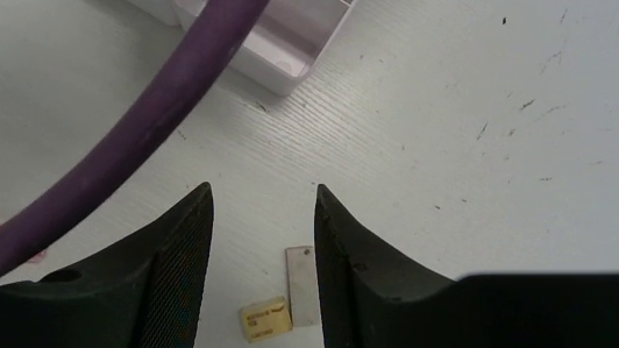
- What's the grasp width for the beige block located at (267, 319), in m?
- about 0.024 m
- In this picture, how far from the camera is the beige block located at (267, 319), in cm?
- about 31.5 cm
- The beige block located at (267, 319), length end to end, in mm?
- about 35 mm
